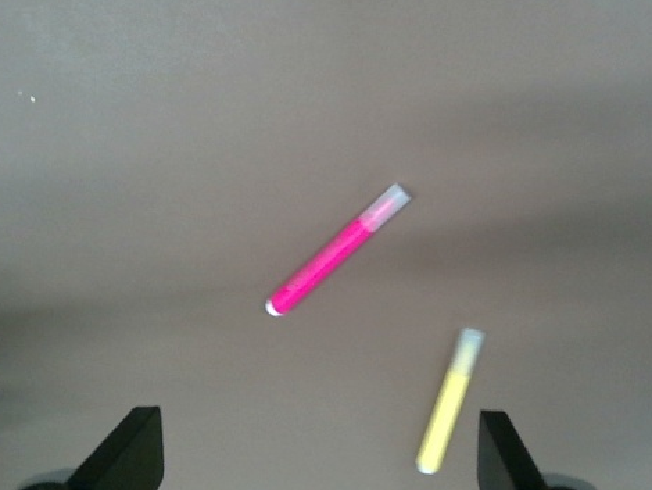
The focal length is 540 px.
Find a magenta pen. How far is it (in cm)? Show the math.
Position in the image: (362, 228)
Edges: (269, 314), (402, 190)
Span in the image = √((402 - 269)² + (314 - 190)²) = 182 px
Real span ≈ 13.6 cm
Depth = focal length × real span / span in the image = 540 × 13.6 / 182 = 40.4 cm
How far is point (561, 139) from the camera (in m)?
0.365
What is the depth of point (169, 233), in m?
0.391
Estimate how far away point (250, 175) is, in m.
0.376
